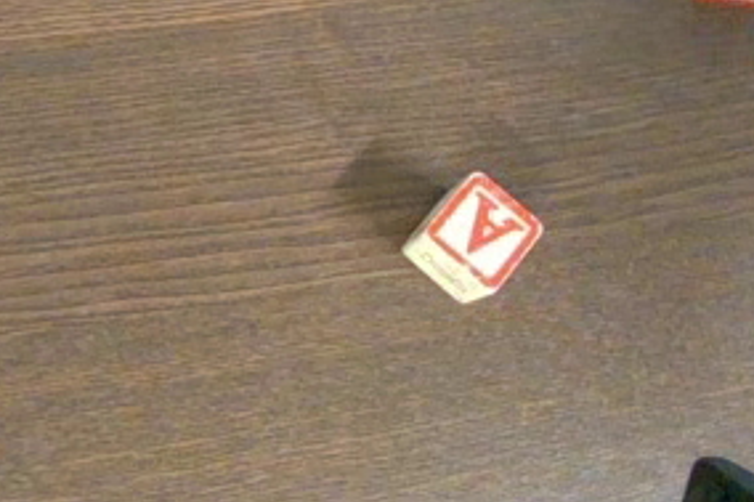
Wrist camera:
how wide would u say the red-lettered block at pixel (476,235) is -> ~3.2 centimetres.
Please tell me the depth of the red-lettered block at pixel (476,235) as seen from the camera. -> ~28.0 centimetres.
